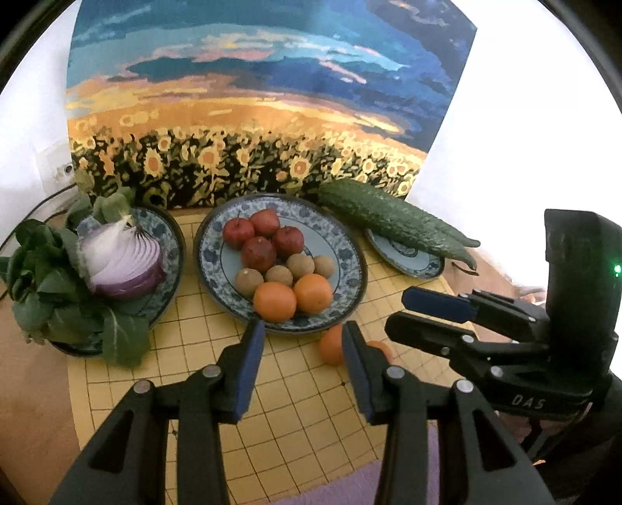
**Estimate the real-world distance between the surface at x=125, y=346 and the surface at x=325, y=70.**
around 30.8 cm

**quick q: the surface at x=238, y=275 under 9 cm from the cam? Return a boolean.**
false

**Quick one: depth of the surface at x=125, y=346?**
around 12.5 cm

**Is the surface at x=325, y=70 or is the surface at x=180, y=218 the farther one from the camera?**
the surface at x=180, y=218

